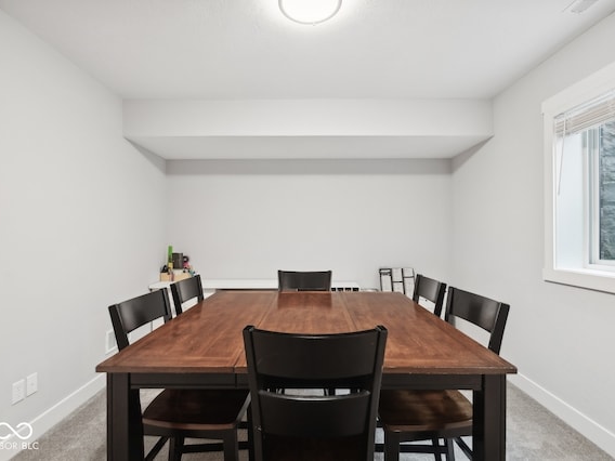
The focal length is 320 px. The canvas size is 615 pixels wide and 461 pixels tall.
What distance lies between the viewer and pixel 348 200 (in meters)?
3.73

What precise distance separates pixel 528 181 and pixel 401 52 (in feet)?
4.40

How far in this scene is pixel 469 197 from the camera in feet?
10.7

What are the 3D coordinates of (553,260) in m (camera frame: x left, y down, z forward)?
(-1.65, 0.20, 2.08)

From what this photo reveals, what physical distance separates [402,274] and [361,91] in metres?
1.99

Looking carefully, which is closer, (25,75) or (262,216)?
(25,75)

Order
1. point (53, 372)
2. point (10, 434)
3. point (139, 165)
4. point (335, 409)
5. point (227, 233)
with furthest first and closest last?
point (227, 233)
point (139, 165)
point (53, 372)
point (10, 434)
point (335, 409)

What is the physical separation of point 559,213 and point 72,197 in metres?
3.34

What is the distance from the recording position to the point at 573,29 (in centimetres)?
184

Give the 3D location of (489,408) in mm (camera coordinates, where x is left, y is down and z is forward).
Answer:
(-606, 591, 1037)

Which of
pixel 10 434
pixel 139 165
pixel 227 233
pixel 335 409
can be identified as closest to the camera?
pixel 335 409

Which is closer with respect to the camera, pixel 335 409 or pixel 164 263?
pixel 335 409

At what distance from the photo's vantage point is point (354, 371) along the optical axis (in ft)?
2.93

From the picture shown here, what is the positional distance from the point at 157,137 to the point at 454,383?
2976 mm

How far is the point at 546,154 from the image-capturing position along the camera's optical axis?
214 cm

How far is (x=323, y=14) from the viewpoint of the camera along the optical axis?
5.51 ft

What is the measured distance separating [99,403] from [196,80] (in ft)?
8.21

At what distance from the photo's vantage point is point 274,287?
11.1 ft

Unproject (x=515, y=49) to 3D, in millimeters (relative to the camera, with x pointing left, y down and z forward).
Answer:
(-1366, -1187, 2040)

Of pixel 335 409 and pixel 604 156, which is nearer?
pixel 335 409

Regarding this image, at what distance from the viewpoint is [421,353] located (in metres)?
1.12

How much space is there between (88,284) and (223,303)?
4.01 feet

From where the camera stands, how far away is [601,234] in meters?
1.97
